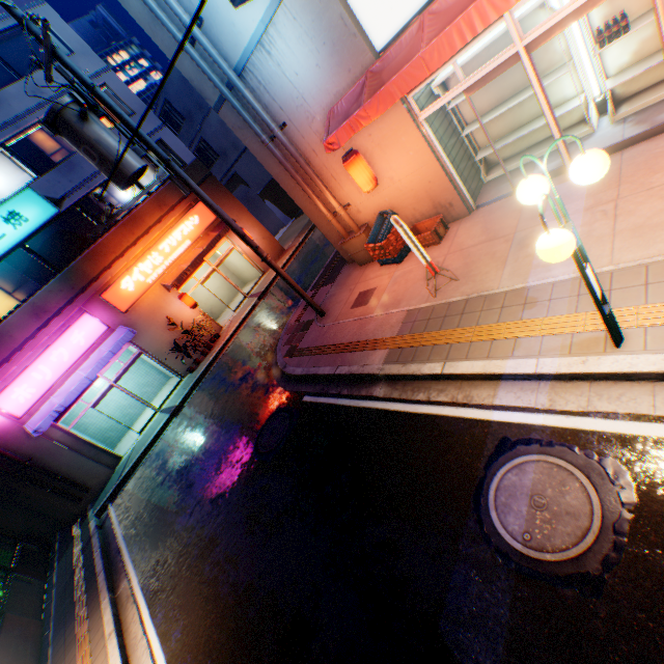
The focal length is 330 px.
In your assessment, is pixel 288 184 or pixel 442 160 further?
pixel 288 184

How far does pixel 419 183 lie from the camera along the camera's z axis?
311 inches

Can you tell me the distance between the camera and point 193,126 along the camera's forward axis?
23.2 meters

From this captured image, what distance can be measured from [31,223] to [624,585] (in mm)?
19037

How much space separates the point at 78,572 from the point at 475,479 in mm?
12173

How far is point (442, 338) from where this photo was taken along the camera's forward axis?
228 inches

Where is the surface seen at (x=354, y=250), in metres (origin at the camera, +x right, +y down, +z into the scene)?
(0.68, -2.48, 10.10)

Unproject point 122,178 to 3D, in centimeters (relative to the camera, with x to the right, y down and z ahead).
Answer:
(-434, -318, 689)

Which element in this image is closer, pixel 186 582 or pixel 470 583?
pixel 470 583

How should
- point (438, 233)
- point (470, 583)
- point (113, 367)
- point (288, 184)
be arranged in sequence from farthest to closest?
point (113, 367) > point (288, 184) > point (438, 233) > point (470, 583)

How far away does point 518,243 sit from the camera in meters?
6.11

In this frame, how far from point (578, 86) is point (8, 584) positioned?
19266mm

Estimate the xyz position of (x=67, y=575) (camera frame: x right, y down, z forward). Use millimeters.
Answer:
(-8171, 7529, 10273)

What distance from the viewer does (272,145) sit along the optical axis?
28.2ft

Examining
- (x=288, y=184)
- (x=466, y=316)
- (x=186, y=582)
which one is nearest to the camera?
(x=466, y=316)

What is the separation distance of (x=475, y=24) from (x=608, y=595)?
264 inches

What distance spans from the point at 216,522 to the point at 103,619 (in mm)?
3342

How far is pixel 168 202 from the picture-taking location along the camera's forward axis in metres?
16.7

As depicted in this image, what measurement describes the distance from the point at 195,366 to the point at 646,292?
16804mm

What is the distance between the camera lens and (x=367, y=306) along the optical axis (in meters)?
8.47

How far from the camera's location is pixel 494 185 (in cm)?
813

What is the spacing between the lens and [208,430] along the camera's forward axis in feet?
35.6
